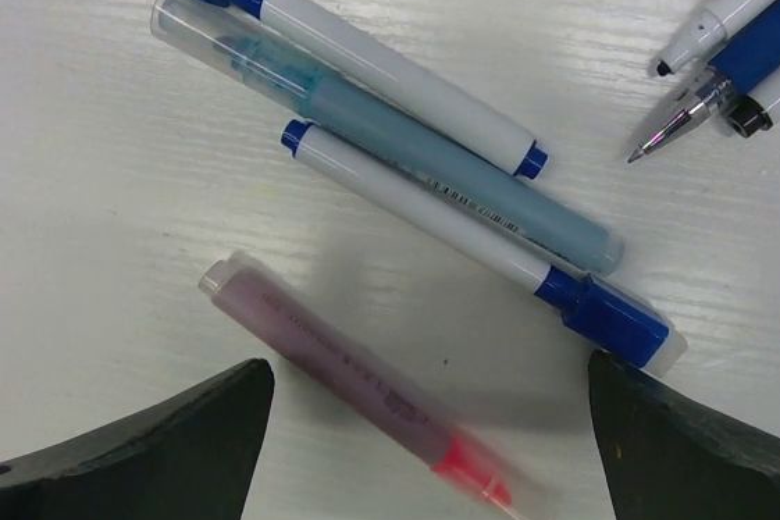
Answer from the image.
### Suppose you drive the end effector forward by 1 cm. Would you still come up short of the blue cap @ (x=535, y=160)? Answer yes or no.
yes

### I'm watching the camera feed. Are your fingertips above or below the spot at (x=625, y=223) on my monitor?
below

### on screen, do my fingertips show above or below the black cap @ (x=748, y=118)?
below

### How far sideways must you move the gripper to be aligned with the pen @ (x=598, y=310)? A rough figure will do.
4 cm right

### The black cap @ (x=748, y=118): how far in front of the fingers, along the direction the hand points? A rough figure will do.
approx. 3 cm

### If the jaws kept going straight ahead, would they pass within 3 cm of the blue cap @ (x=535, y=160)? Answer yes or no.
no

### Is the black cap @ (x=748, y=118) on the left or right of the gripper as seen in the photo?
right

